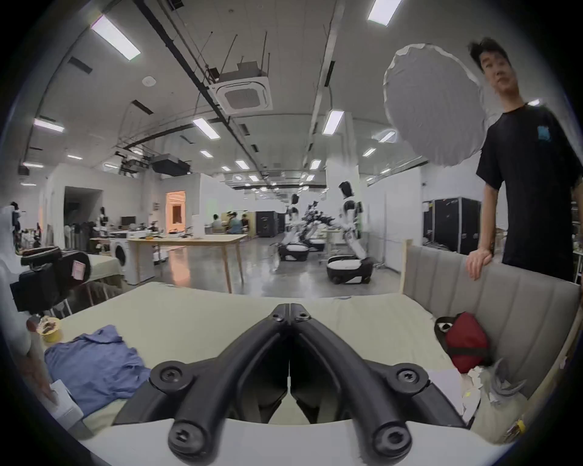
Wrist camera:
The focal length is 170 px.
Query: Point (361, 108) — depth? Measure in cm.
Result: 476.5cm.
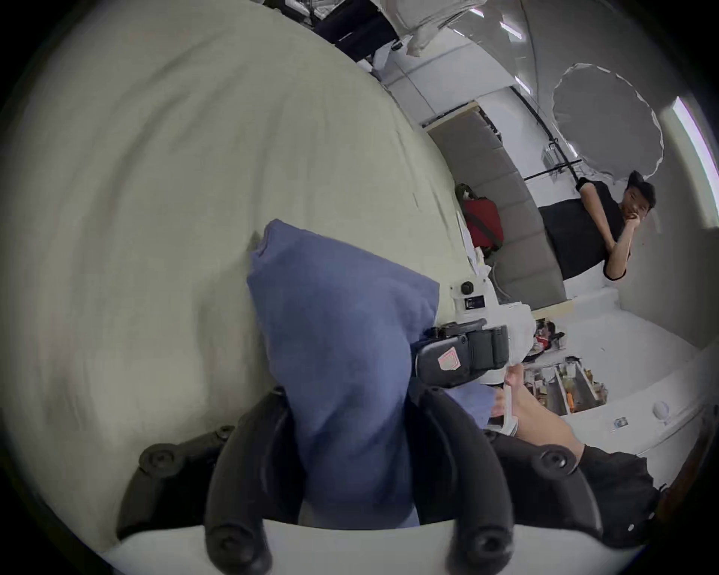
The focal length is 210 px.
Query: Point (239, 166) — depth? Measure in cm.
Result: 13.3cm.
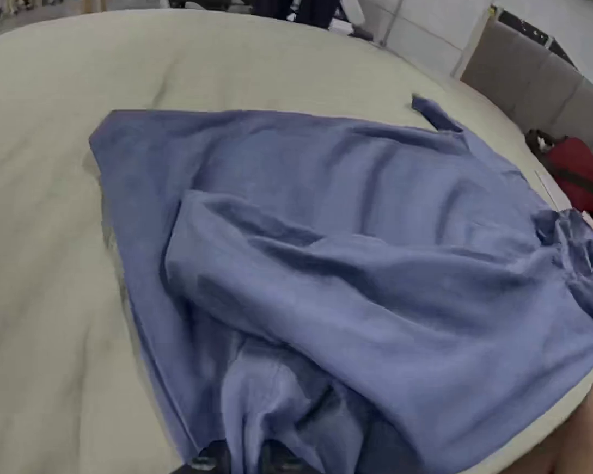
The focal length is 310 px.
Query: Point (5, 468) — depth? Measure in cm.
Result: 6.5cm.
